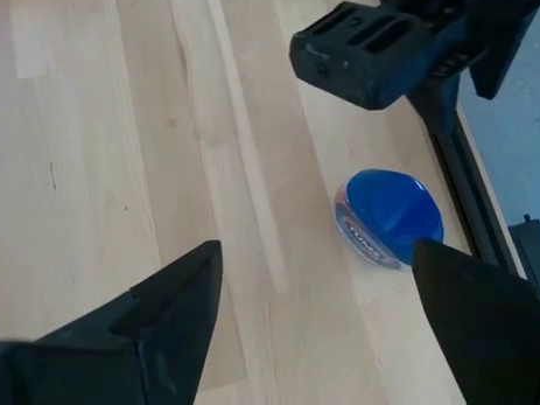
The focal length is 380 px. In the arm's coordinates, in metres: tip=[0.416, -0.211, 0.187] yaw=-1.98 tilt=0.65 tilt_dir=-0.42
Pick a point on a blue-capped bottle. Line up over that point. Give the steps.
Blue-capped bottle: at (387, 220)
Where the gripper would land: (298, 286)
Error right in the picture ~ 0.046 m
Error up in the picture ~ 0.032 m
Picture right, in the arm's axes = (cos(yaw), sin(yaw)) = (cos(-1.98), sin(-1.98)) = (-0.398, -0.917)
Picture up, in the arm's axes = (-sin(yaw), cos(yaw)) = (0.917, -0.398)
Move = error right * picture right + error up * picture up = 0.046 * (-0.398, -0.917) + 0.032 * (0.917, -0.398) = (0.011, -0.055) m
New position = tip + move = (0.416, -0.211) + (0.011, -0.055) = (0.427, -0.266) m
Distance to move = sqrt(0.011**2 + (-0.055)**2) = 0.056 m
Already lined up (within 0.02 m)? 0.056 >= 0.02, so no
